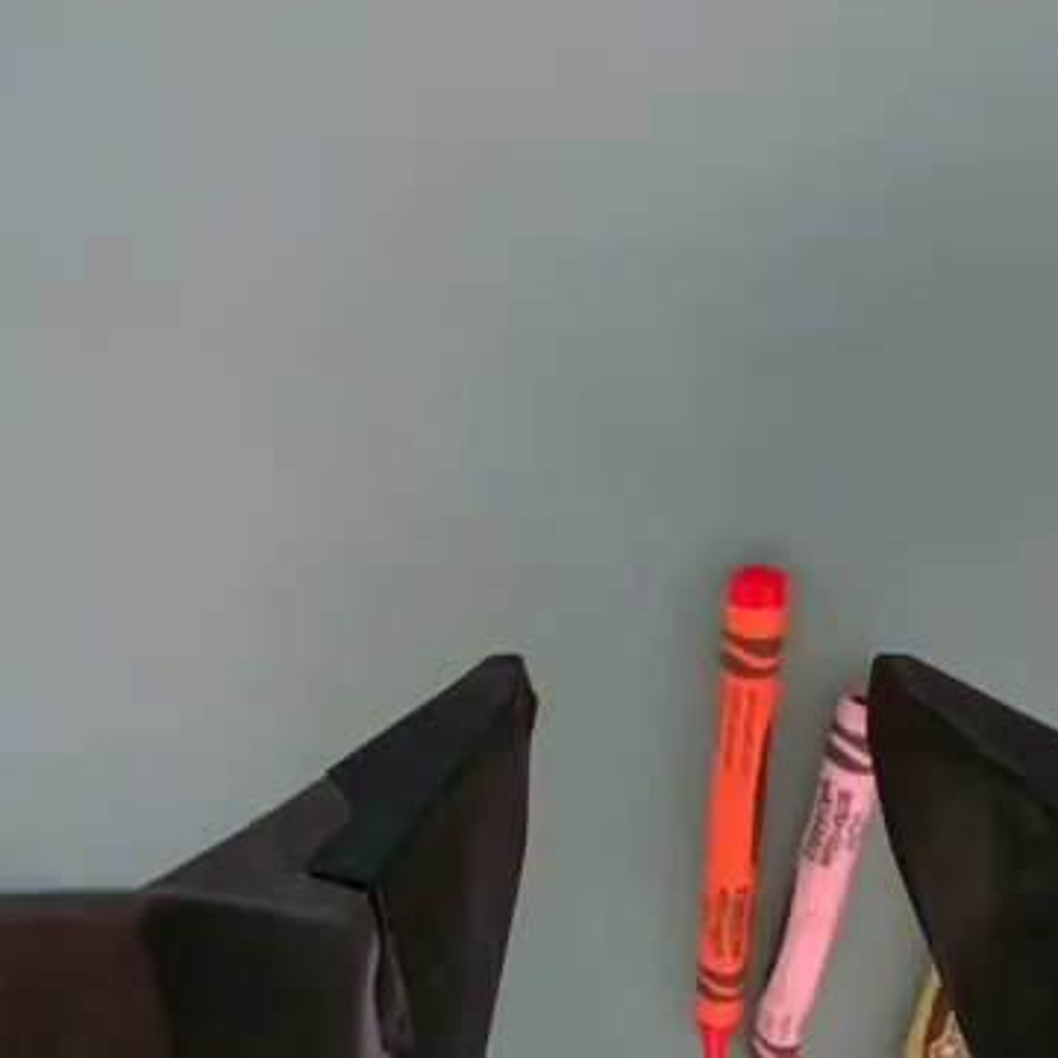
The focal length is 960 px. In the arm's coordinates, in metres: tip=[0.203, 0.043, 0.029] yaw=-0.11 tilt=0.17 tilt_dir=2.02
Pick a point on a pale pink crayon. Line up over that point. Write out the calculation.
Pale pink crayon: pixel (815, 865)
Where the gripper would land: (700, 608)
Gap right in the picture ≈ 0.019 m
Gap up in the picture ≈ -0.041 m
Picture right, in the arm's axes = (cos(yaw), sin(yaw)) = (cos(-0.11), sin(-0.11)) = (0.994, -0.110)
Picture up, in the arm's axes = (-sin(yaw), cos(yaw)) = (0.110, 0.994)
Move = gap right * picture right + gap up * picture up = 0.019 * (0.994, -0.110) + (-0.041) * (0.110, 0.994) = (0.014, -0.043) m
Goal = tip + move = (0.203, 0.043) + (0.014, -0.043) = (0.217, 0.000) m
Length of the move = sqrt(0.014^2 + (-0.043)^2) = 0.045 m
Lined up before moving (within 0.02 m)? 0.045 >= 0.02, so no
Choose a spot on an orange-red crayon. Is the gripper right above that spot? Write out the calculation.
Orange-red crayon: pixel (742, 794)
Where the gripper would land: (700, 608)
Gap right in the picture ≈ 0.006 m
Gap up in the picture ≈ -0.028 m
Picture right, in the arm's axes = (cos(yaw), sin(yaw)) = (cos(-0.11), sin(-0.11)) = (0.994, -0.110)
Picture up, in the arm's axes = (-sin(yaw), cos(yaw)) = (0.110, 0.994)
Move = gap right * picture right + gap up * picture up = 0.006 * (0.994, -0.110) + (-0.028) * (0.110, 0.994) = (0.003, -0.028) m
Goal = tip + move = (0.203, 0.043) + (0.003, -0.028) = (0.206, 0.015) m
Length of the move = sqrt(0.003^2 + (-0.028)^2) = 0.028 m
Lined up (within 0.02 m)? 0.028 >= 0.02, so no
